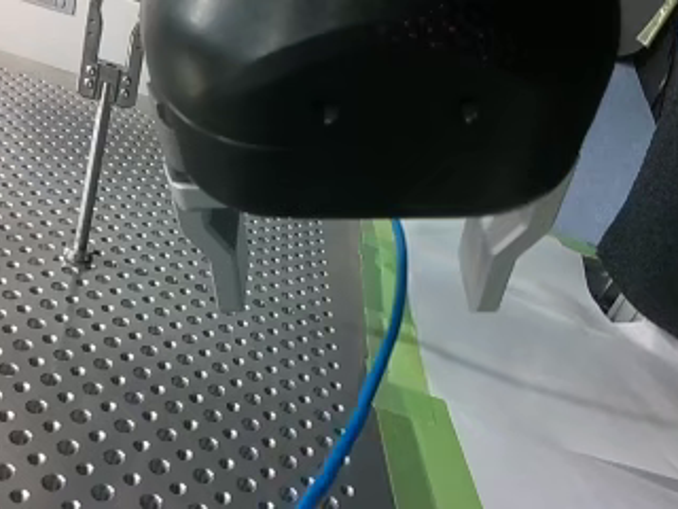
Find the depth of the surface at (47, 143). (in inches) It's about 21.3 inches away.
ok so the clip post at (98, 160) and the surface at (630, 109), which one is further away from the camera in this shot The surface at (630, 109) is further.
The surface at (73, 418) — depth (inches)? I'd say 11.5 inches.
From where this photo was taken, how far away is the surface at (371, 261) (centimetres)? 55.7 centimetres from the camera.
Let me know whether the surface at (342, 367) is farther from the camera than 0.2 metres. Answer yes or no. yes
